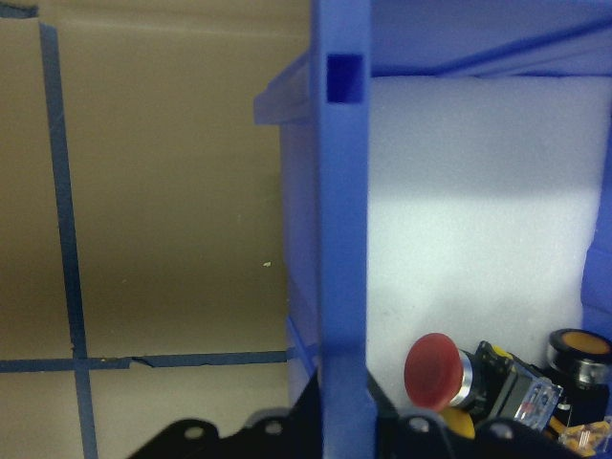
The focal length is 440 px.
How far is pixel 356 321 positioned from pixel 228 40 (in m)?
0.246

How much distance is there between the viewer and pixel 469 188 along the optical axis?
0.233 m

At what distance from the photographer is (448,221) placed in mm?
235

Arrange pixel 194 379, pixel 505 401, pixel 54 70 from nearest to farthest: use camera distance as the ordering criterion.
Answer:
pixel 505 401
pixel 54 70
pixel 194 379

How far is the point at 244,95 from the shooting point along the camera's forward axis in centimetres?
29.4

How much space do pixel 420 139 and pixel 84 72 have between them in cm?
21.3

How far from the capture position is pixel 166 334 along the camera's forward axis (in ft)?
1.079

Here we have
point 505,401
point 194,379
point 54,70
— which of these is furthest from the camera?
point 194,379

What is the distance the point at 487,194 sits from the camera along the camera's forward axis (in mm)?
235

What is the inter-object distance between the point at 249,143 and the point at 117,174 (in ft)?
0.297

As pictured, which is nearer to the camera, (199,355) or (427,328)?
(427,328)

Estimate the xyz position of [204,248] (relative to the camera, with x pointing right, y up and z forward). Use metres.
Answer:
(-0.076, -0.014, 0.317)

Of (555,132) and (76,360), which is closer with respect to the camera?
(555,132)

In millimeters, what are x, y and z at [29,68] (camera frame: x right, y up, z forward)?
(-175, 100, 274)

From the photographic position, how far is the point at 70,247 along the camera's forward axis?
0.998 feet

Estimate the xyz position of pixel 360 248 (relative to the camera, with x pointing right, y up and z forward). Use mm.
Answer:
(10, -4, 90)

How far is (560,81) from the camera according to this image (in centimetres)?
22.6

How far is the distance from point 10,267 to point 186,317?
0.406ft

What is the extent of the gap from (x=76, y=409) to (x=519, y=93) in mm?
367

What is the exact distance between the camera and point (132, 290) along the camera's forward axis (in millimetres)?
318

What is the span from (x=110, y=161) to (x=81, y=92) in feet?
0.150

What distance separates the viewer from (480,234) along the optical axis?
24.1 cm

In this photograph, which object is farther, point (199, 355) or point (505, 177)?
point (199, 355)
